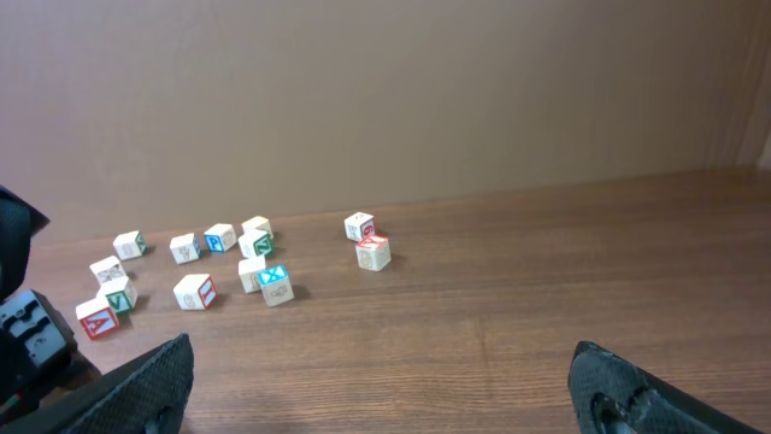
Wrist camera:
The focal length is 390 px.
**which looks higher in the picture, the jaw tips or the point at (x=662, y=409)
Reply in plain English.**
In the picture, the jaw tips appear higher than the point at (x=662, y=409).

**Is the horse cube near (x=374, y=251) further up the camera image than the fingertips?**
Yes.

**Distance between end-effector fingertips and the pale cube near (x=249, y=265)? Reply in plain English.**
Straight-line range from the fingertips to the pale cube near (x=249, y=265): 398 millimeters.

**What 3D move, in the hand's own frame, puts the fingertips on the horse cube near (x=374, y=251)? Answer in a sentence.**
Go 11 millimeters to the left, 156 millimeters down and 328 millimeters forward.

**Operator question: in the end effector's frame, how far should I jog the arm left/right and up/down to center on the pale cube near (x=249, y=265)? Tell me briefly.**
You'd move 158 millimeters to the left and 173 millimeters down.

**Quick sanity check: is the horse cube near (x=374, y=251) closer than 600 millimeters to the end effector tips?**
Yes.

